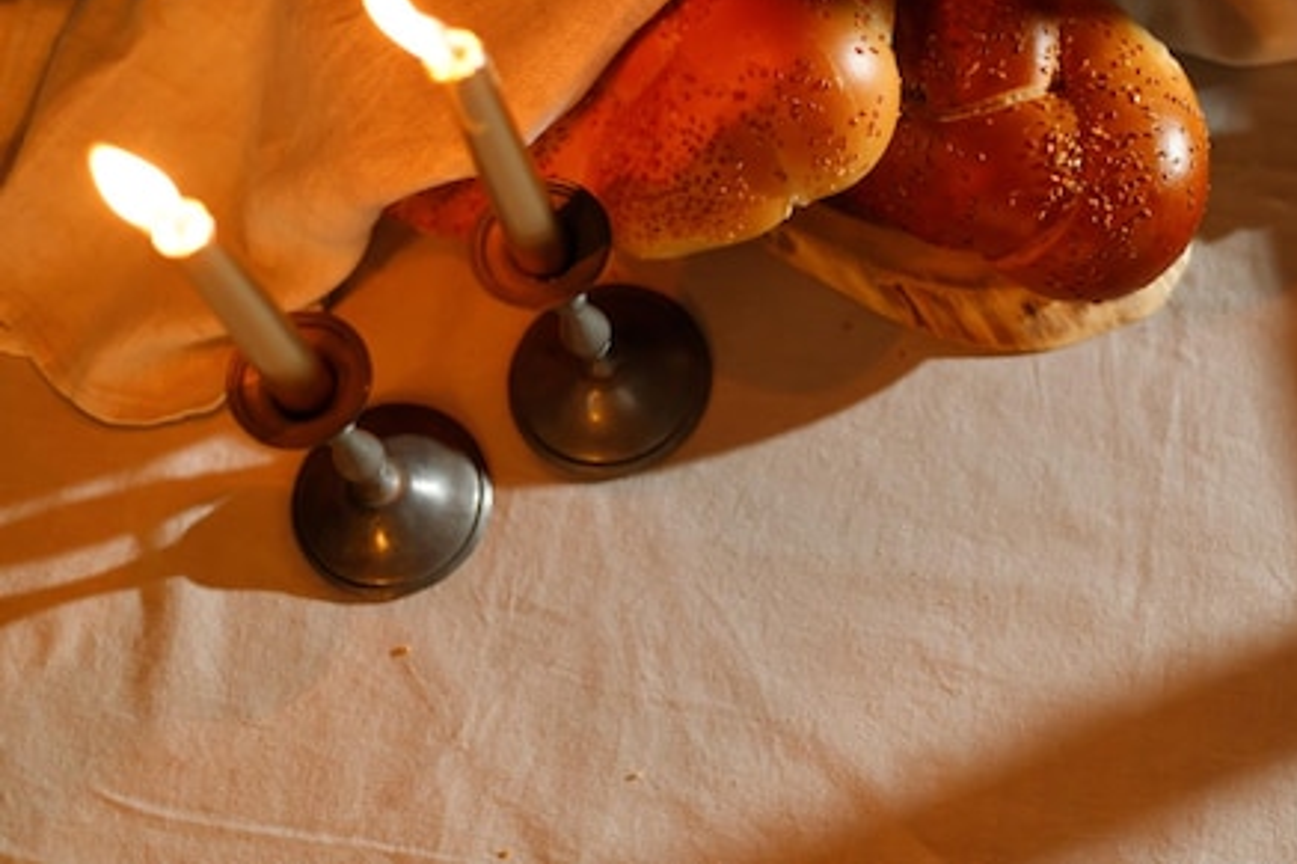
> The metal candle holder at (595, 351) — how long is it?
It's about 10.5 cm long.
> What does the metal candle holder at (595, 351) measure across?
Close to 6.7 cm.
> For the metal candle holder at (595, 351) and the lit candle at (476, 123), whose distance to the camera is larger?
The metal candle holder is further away.
